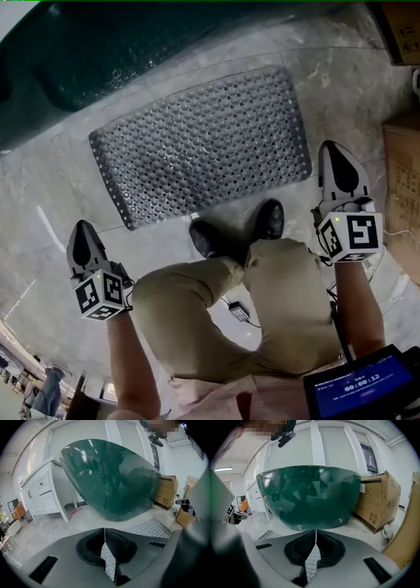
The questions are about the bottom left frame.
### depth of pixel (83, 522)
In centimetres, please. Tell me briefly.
Pixel (83, 522) appears at a camera distance of 53cm.

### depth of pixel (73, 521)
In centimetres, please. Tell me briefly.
Pixel (73, 521) appears at a camera distance of 55cm.

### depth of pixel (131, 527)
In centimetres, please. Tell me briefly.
Pixel (131, 527) appears at a camera distance of 39cm.

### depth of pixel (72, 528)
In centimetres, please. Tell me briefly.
Pixel (72, 528) appears at a camera distance of 45cm.

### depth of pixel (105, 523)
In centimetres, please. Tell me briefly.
Pixel (105, 523) appears at a camera distance of 49cm.

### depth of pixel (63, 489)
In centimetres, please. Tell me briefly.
Pixel (63, 489) appears at a camera distance of 57cm.

